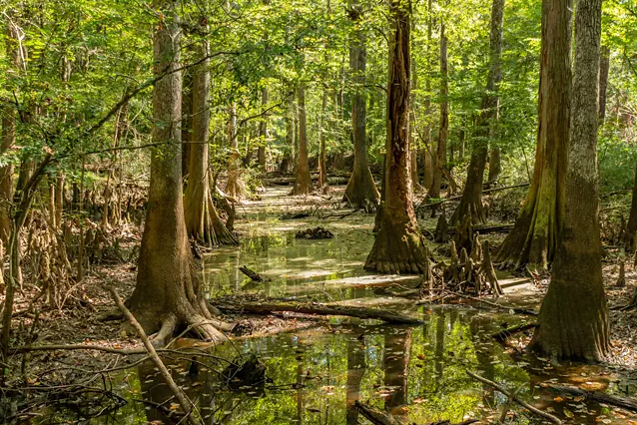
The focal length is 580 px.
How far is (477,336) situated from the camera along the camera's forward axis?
305 inches

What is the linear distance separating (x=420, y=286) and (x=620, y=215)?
5.77 meters

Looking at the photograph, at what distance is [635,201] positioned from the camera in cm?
1176

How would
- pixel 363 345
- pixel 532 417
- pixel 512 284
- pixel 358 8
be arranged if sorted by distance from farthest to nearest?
pixel 358 8 → pixel 512 284 → pixel 363 345 → pixel 532 417

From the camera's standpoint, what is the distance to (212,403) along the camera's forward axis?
18.9ft

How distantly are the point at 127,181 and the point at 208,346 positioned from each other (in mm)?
11860

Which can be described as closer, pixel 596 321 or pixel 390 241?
pixel 596 321

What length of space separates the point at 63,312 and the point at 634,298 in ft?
26.0

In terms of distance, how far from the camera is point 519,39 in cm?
2143

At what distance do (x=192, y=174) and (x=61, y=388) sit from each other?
9913 millimetres

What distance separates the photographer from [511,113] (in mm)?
17585

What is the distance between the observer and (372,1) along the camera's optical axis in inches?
480

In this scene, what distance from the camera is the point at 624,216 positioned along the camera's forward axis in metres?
12.9

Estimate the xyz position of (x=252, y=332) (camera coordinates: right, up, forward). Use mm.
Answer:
(-935, -1697, 8114)

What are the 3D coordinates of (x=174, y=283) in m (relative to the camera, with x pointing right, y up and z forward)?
(-1.96, -0.97, 7.85)

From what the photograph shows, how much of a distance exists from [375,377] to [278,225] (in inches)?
536

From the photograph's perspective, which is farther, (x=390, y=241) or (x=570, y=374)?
(x=390, y=241)

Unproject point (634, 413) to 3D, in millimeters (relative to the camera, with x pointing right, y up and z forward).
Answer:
(2824, -1798, 5081)

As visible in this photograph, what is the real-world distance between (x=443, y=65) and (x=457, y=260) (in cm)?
1348

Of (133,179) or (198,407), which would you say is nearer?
(198,407)

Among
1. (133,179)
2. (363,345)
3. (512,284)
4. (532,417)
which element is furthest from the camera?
(133,179)

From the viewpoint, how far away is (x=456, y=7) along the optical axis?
19478 millimetres

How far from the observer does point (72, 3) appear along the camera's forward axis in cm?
889
